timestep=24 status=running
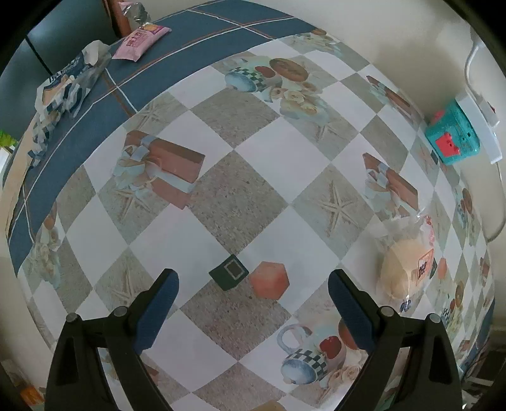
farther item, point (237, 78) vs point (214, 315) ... point (237, 78)
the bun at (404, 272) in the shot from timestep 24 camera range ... 117 millimetres
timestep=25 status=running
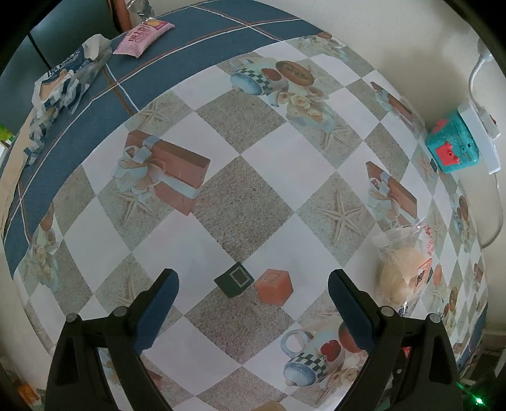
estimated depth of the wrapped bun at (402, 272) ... 125 millimetres
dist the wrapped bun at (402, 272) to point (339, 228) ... 72 millimetres
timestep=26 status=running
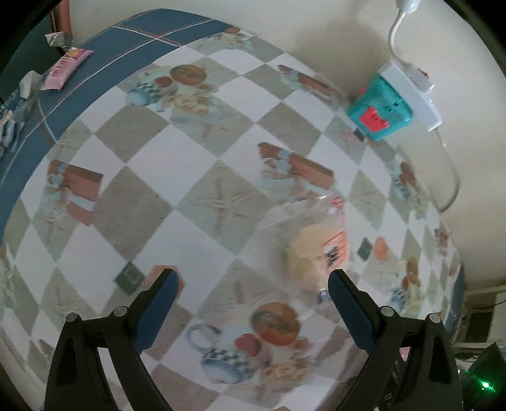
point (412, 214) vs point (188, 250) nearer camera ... point (188, 250)
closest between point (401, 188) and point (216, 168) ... point (216, 168)
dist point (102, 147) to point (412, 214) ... 443 millimetres
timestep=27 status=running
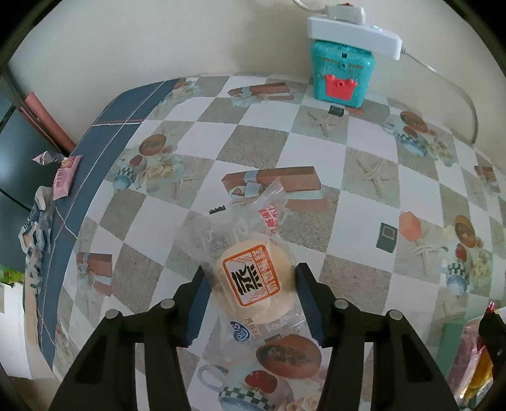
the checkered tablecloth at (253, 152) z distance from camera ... 202 millimetres
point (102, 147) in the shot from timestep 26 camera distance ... 144 millimetres
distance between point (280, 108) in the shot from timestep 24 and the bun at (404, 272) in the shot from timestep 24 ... 190 millimetres
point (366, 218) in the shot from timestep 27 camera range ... 154 millimetres
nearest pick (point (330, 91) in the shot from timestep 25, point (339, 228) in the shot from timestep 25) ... point (339, 228) in the shot from timestep 25
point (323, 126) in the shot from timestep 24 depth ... 174 millimetres
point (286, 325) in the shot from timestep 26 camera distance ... 159 millimetres
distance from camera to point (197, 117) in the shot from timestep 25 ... 161 millimetres
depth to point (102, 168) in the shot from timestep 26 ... 141 millimetres
